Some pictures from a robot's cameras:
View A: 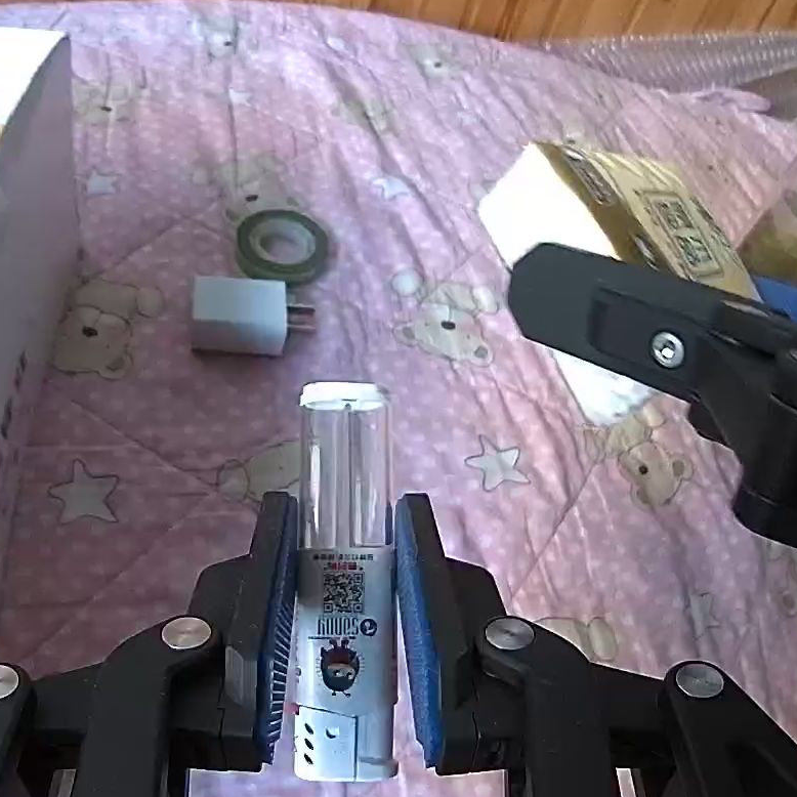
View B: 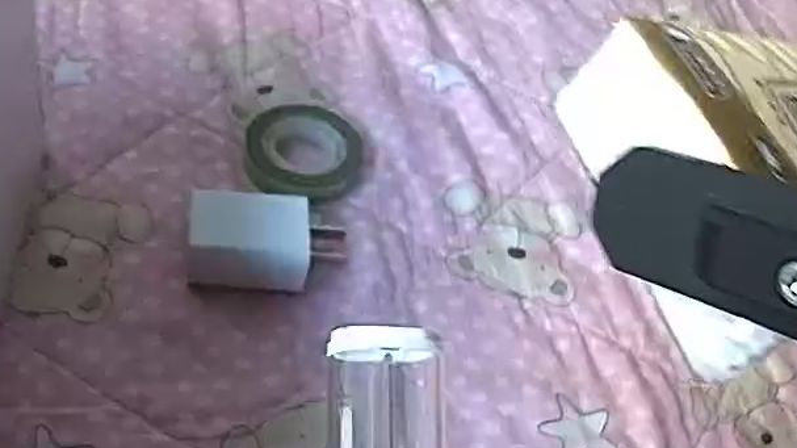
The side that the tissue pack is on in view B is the right.
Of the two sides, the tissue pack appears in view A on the right.
